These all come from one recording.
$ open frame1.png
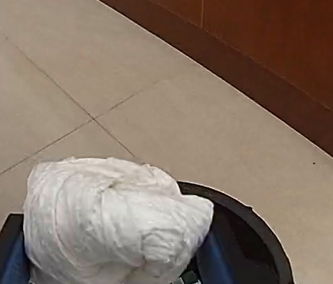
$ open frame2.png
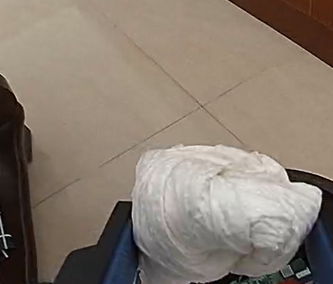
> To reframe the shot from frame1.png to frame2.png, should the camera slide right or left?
Left
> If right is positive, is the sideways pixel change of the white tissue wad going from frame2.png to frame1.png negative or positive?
Negative
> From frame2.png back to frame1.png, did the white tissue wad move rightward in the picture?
No
